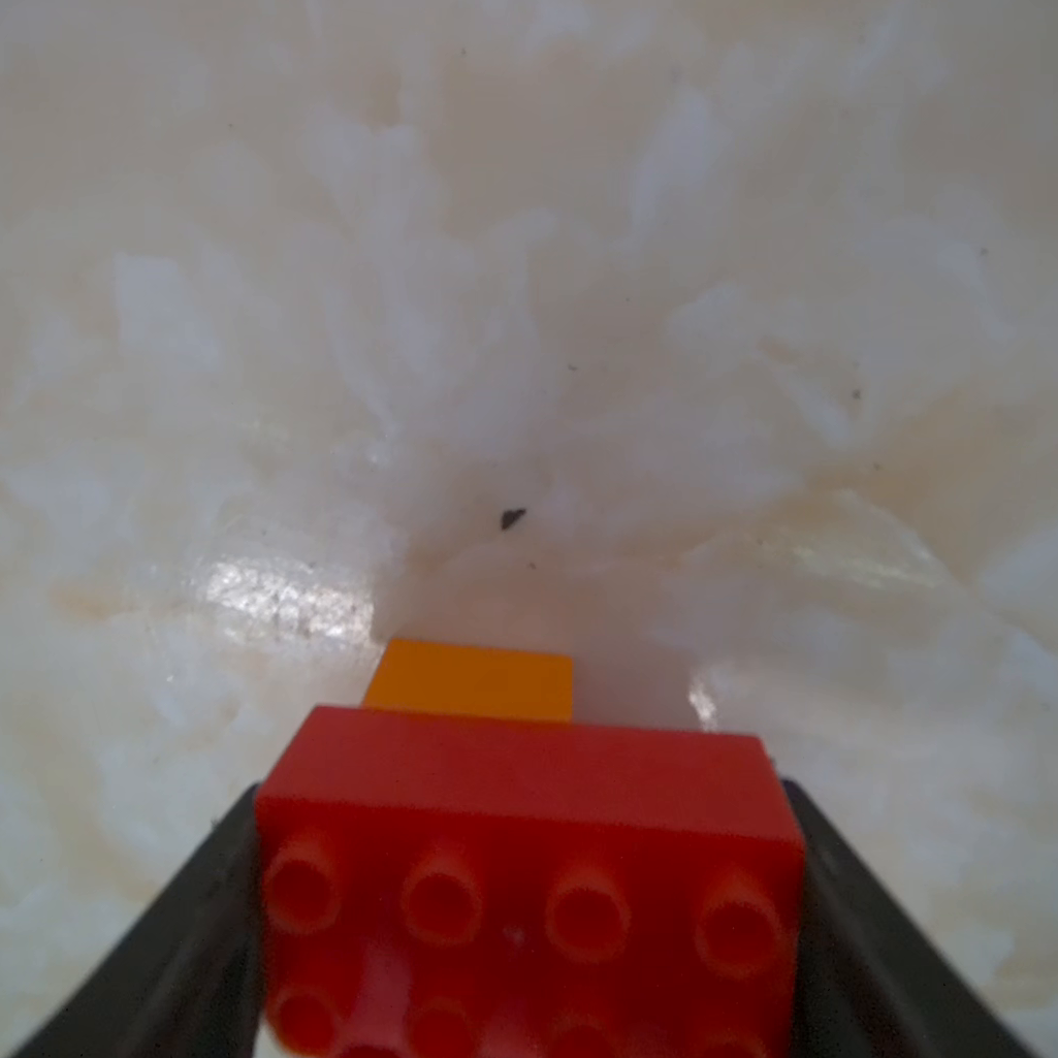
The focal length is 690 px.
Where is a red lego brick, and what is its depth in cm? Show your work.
Position in the image: (531, 890)
Opposite edges: (261, 894), (800, 894)
Size in the image = 800 - 261 = 539 px
Real size ≈ 5.8 cm
Depth = focal length · real size / size in the image = 690 · 5.8 / 539 = 7.4 cm
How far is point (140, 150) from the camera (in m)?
0.105
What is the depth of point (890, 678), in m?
0.115
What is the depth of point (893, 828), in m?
0.120
